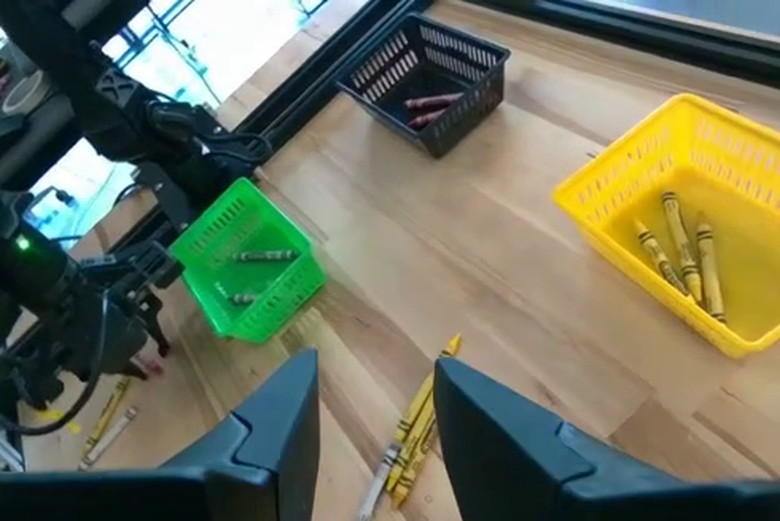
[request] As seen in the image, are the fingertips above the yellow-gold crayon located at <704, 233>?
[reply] no
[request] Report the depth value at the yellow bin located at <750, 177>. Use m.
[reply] 0.328m
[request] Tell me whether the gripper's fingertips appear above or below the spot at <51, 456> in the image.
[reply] above
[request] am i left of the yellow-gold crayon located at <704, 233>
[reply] yes
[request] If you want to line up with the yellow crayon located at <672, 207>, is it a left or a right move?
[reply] right
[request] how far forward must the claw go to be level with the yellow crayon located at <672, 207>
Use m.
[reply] 0.258m
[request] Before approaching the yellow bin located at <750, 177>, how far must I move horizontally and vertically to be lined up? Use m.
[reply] right: 0.253m; up: 0.006m
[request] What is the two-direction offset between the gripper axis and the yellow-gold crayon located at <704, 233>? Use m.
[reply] right: 0.231m; down: 0.030m
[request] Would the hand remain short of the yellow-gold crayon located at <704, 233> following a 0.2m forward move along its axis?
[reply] yes
